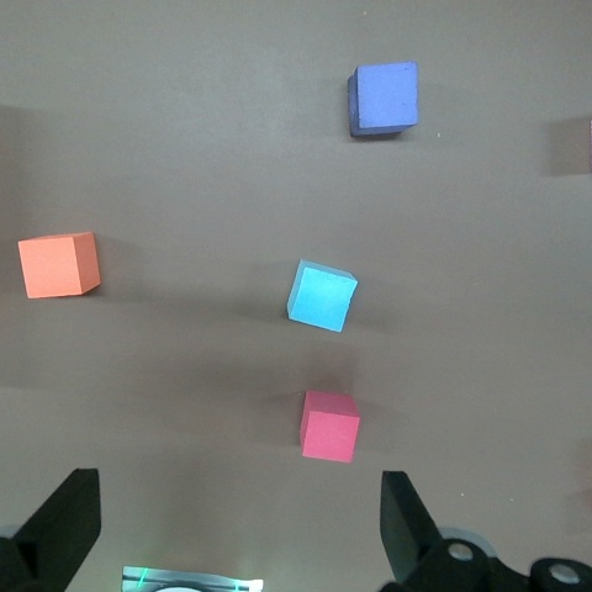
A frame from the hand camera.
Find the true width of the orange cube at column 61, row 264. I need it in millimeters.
Approx. 81 millimeters.

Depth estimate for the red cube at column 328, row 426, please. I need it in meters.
Approx. 0.550 meters.

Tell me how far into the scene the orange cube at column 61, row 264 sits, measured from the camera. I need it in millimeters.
Approx. 507 millimeters.

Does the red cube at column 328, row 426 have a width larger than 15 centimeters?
No.

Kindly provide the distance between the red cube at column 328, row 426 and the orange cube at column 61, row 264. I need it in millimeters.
Approx. 345 millimeters.

